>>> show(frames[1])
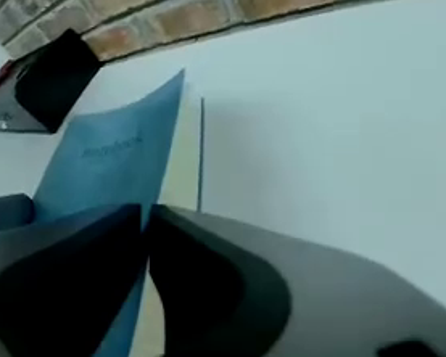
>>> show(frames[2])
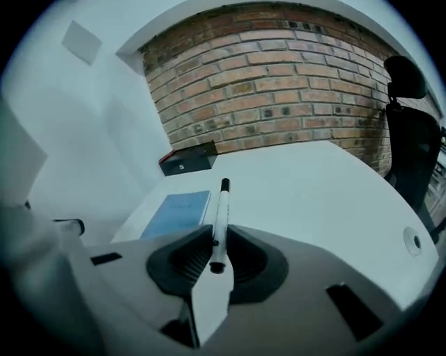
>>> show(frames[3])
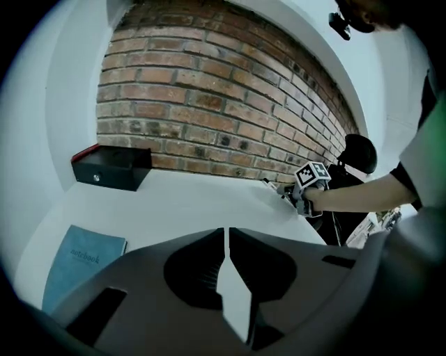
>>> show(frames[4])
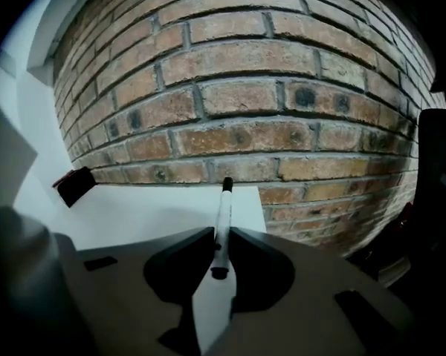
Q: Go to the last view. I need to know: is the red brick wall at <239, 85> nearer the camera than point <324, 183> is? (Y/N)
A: Y
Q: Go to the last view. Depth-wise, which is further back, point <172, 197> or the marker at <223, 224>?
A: point <172, 197>
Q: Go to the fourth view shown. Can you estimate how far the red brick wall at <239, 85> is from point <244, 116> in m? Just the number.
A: 0.045
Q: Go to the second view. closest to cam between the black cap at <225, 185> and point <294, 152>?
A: black cap at <225, 185>
